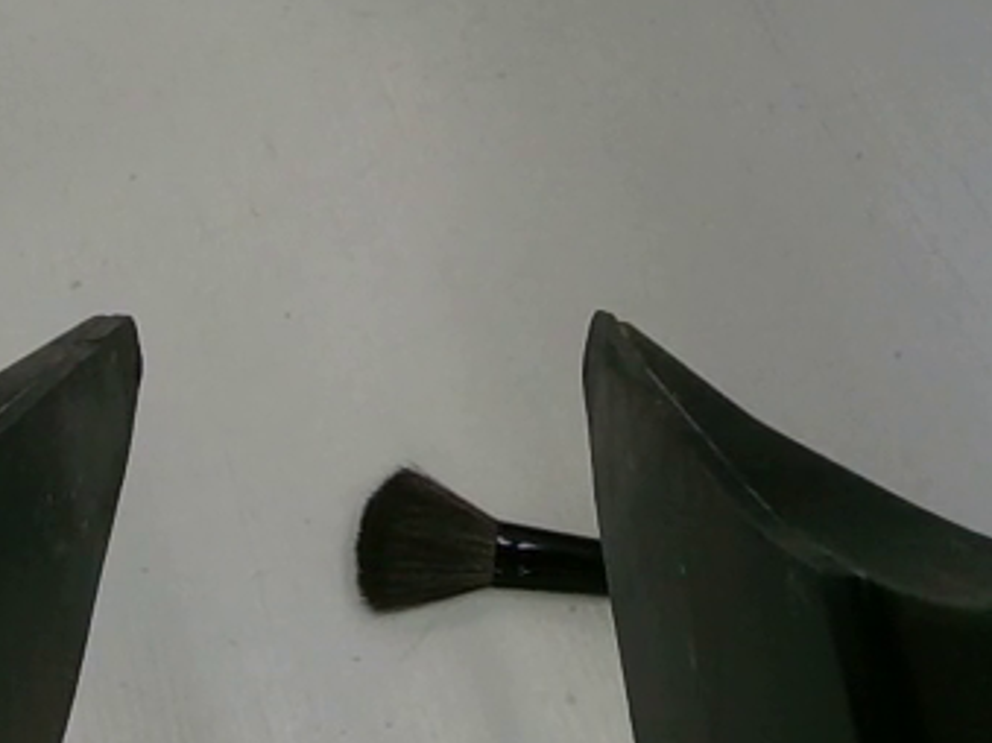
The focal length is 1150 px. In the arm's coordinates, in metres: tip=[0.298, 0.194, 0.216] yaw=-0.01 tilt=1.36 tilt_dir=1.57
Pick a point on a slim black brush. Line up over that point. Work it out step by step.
Slim black brush: pixel (428, 548)
Going straight down, the gripper lands at: (426, 592)
Offset right in the picture ≈ 0.001 m
Offset up in the picture ≈ 0.012 m
Picture right, in the arm's axes = (cos(yaw), sin(yaw)) = (cos(-0.01), sin(-0.01)) = (1.000, -0.010)
Picture up, in the arm's axes = (-sin(yaw), cos(yaw)) = (0.010, 1.000)
Move = offset right × picture right + offset up × picture up = 0.001 × (1.000, -0.010) + 0.012 × (0.010, 1.000) = (0.001, 0.012) m
New position = tip + move = (0.298, 0.194) + (0.001, 0.012) = (0.299, 0.206) m
Length of the move = √(0.001² + 0.012²) = 0.012 m
Lined up to begin with (within 0.02 m)? 0.012 < 0.02, so yes
